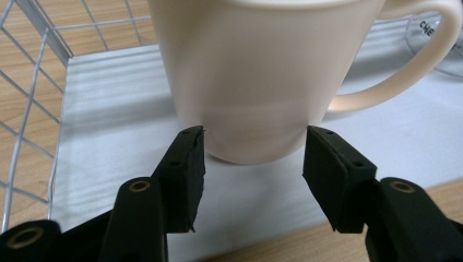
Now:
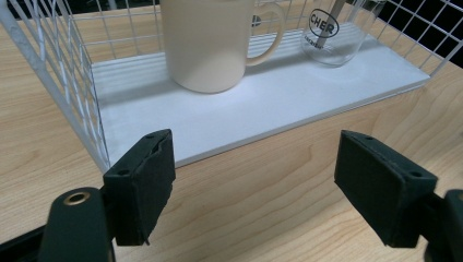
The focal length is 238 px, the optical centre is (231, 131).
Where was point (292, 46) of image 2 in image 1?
[388, 36]
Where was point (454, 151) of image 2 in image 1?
out of view
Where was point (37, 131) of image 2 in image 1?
out of view
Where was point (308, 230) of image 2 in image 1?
out of view
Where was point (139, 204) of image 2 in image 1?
on the gripper
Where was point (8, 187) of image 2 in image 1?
out of view
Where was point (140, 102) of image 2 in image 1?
[123, 132]
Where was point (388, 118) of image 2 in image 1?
out of view
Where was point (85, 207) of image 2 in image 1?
on the gripper
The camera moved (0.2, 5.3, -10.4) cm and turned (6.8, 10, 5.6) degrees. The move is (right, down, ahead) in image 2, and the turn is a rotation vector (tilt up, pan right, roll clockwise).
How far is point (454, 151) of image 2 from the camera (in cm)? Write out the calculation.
Match in image 1: out of view, so can't triangulate
Estimated depth ≈ 25.4 cm
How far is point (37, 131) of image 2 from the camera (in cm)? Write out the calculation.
Match in image 1: out of view, so can't triangulate
Estimated depth ≈ 21.3 cm
